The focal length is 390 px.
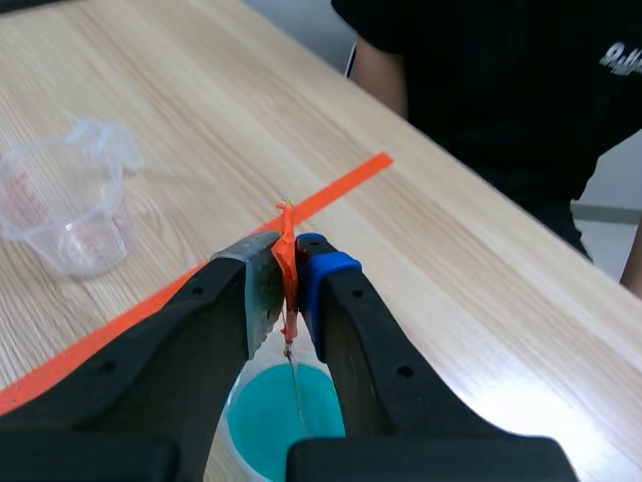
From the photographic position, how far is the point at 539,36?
0.450m

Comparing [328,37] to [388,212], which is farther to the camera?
[328,37]

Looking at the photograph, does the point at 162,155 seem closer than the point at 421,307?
No

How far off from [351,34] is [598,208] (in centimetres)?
101.6

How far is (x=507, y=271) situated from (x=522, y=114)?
0.816ft

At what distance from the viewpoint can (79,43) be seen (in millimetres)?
516

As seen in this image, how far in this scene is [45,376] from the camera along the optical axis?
0.295m

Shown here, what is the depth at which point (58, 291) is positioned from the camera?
0.332 meters

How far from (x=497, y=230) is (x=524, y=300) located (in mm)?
82

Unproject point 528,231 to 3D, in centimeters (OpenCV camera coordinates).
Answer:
(22.0, -0.8, 42.6)

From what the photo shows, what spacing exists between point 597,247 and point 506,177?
0.957m

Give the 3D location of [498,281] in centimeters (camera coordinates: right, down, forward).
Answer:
(16.9, 4.2, 38.7)

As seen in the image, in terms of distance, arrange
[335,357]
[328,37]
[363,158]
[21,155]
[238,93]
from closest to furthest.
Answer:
[335,357], [21,155], [363,158], [238,93], [328,37]

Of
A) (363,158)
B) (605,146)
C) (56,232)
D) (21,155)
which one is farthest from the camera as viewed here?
(605,146)

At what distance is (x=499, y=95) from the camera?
1.689 ft

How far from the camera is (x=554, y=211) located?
65.6 cm

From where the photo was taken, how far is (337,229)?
0.400 meters

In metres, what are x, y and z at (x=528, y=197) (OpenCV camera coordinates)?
(0.318, -0.065, 0.615)

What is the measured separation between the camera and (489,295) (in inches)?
14.83

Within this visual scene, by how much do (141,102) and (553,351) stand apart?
518 mm

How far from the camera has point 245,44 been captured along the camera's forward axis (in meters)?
0.556

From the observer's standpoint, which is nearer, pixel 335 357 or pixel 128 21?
pixel 335 357

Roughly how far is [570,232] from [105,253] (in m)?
0.671
